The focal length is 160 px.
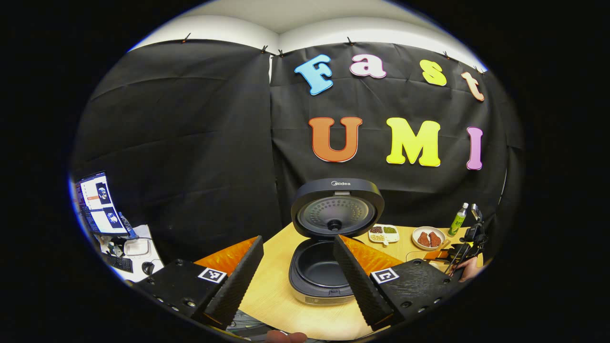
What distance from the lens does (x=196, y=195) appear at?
0.66 meters

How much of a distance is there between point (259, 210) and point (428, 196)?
105.4 centimetres

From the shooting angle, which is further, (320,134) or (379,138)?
(320,134)

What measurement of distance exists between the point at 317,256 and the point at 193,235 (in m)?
0.73

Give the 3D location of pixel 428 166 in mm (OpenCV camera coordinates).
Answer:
(673, -38, 619)

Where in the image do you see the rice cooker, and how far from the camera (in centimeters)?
[323,271], 35.4 centimeters

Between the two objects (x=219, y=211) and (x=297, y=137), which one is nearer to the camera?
(x=219, y=211)

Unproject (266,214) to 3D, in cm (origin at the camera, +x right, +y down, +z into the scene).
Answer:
(-25.9, 33.3, 100.6)

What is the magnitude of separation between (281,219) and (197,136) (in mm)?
874

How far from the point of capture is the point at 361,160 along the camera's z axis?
789 millimetres

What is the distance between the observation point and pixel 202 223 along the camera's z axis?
683 millimetres

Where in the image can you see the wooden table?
(276,291)

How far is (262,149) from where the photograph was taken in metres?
0.92

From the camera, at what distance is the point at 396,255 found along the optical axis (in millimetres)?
417

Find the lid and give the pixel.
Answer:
(337, 207)

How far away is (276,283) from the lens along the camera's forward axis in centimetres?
35.0

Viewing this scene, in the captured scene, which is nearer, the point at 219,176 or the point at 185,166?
the point at 185,166

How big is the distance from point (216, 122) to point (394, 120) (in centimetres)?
95.3

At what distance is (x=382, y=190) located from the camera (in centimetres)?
75.4

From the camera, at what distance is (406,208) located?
70.3 cm
